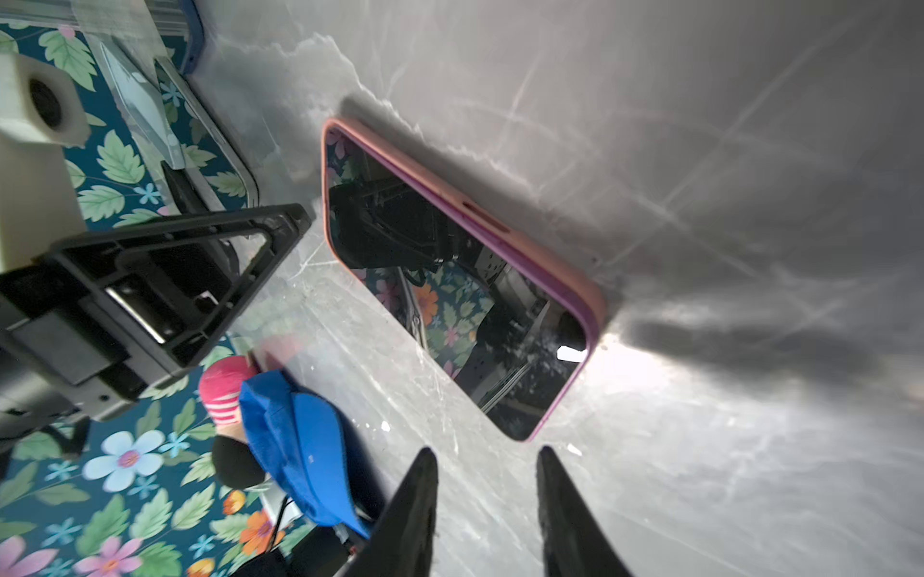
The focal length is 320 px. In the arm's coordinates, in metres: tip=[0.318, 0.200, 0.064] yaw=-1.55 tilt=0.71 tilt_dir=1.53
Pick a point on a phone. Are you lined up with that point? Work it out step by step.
Phone: at (518, 295)
Spot straight below the gripper: (531, 403)
Gap right in the image ≈ -0.009 m
Gap up in the image ≈ 0.037 m
Image right, in the arm's axes = (cos(yaw), sin(yaw)) = (cos(-1.55), sin(-1.55)) = (0.021, -1.000)
Image up, in the arm's axes = (-sin(yaw), cos(yaw)) = (1.000, 0.021)
Move = gap right * image right + gap up * image up = -0.009 * (0.021, -1.000) + 0.037 * (1.000, 0.021) = (0.037, 0.010) m
Goal = tip + move = (0.318, 0.200) + (0.037, 0.010) = (0.355, 0.210) m
Distance to move = sqrt(0.037^2 + 0.010^2) = 0.038 m
Lined up (within 0.02 m)? 0.038 >= 0.02, so no
